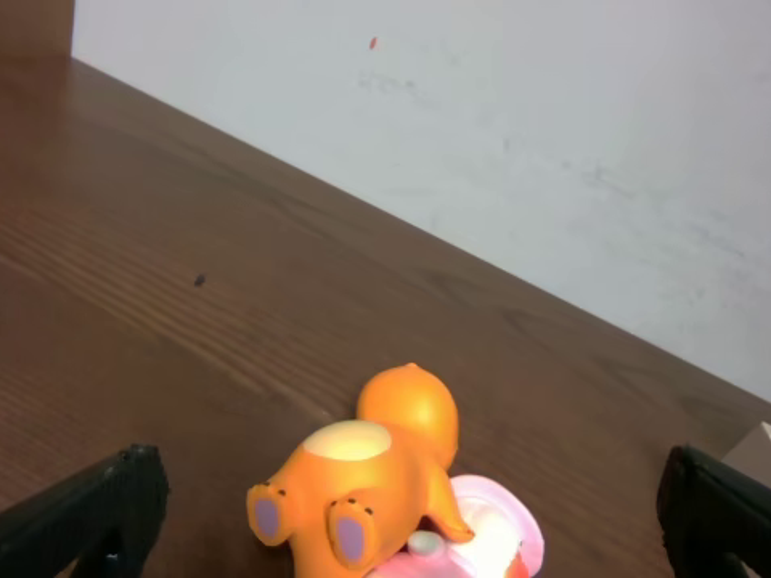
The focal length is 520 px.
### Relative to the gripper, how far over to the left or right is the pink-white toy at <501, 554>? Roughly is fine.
right by 0.05 m

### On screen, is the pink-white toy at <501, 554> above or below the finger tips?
below

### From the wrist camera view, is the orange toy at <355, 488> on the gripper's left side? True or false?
true

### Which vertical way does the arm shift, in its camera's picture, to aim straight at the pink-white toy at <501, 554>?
down

